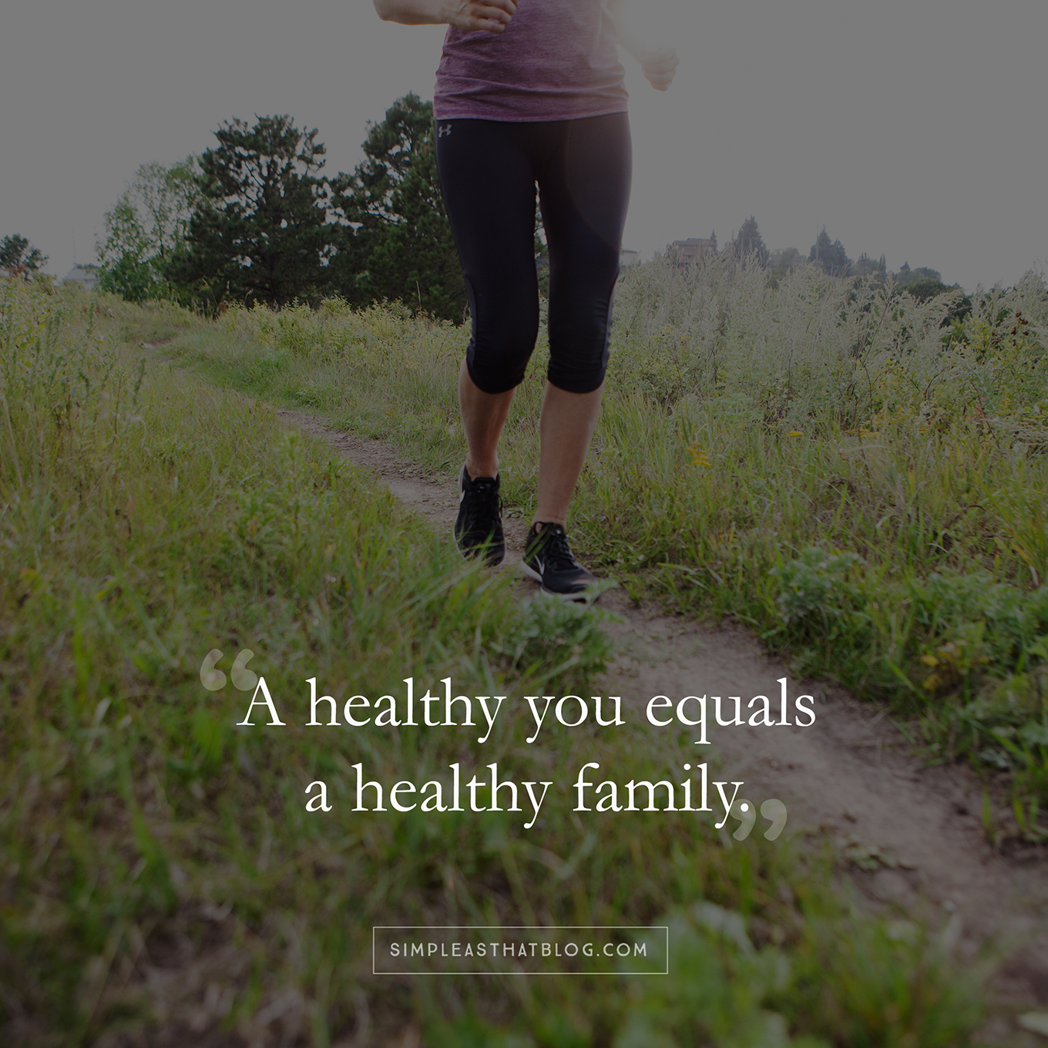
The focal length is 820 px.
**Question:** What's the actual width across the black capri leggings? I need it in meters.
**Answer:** 0.33

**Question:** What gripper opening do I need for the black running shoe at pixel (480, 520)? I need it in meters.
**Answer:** 0.11

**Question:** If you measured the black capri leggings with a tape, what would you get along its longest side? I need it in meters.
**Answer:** 0.52

